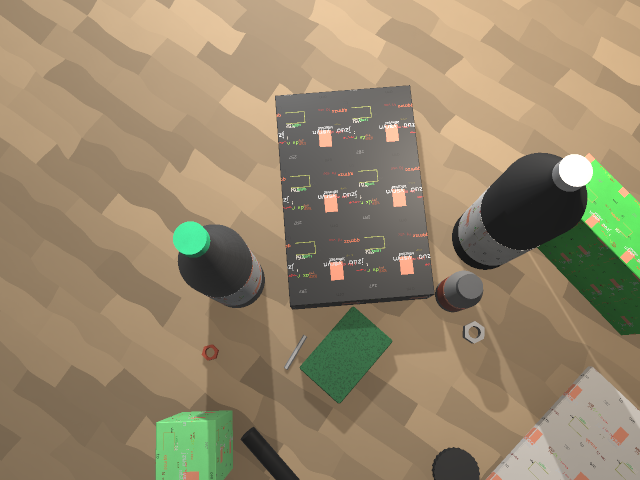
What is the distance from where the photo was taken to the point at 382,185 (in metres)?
0.792

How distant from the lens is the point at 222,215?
0.845m

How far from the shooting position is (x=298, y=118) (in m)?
0.811

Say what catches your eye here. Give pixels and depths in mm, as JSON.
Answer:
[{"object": "bottle", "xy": [459, 291], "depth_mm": 718}, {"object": "box", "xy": [352, 198], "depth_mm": 789}]

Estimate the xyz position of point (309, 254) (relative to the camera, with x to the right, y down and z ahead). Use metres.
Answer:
(-0.014, 0.019, 0.775)

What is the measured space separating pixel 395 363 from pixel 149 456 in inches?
13.55

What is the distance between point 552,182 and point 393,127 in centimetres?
30.0

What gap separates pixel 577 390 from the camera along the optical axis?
30.80 inches

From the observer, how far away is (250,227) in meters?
0.841

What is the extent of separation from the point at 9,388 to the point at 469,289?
614 mm

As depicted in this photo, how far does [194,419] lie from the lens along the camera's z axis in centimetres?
68.5

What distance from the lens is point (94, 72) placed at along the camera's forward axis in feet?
2.910

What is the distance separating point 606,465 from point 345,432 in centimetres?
33.3

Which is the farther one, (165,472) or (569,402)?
(569,402)

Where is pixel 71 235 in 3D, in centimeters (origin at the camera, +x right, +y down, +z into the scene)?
(-34.7, -0.6, 84.0)

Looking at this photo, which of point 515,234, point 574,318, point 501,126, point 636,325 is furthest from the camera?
point 501,126

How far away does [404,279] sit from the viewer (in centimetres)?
76.8

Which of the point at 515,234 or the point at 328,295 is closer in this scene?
the point at 515,234
